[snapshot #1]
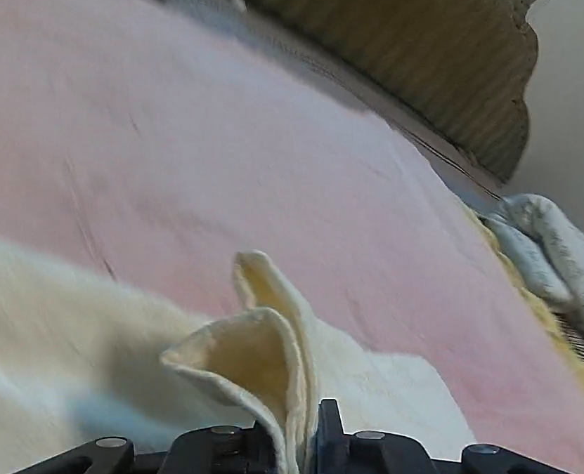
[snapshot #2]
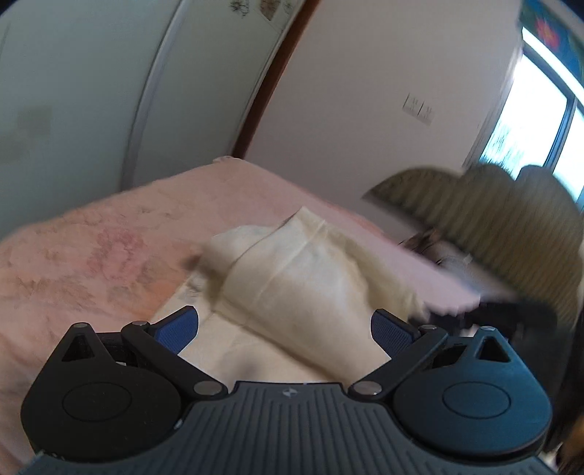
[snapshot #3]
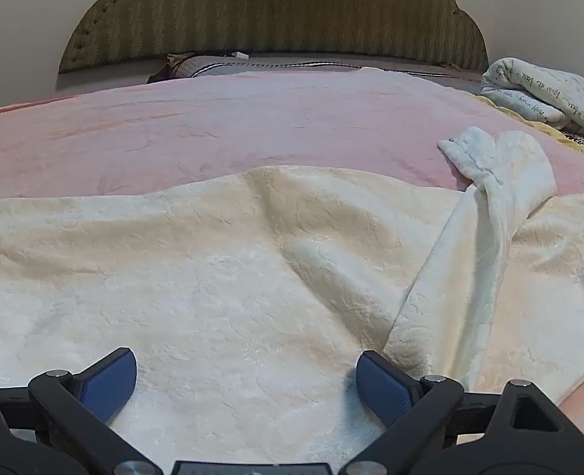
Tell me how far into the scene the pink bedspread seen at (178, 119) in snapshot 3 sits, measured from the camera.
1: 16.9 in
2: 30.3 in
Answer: 1
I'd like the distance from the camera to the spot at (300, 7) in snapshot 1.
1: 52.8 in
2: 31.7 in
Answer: 1
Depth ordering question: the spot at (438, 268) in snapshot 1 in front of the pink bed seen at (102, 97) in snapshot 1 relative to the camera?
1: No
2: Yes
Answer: 1
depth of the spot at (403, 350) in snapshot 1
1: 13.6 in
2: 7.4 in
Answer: 1
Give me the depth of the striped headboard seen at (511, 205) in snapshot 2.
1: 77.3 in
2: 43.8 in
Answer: 2
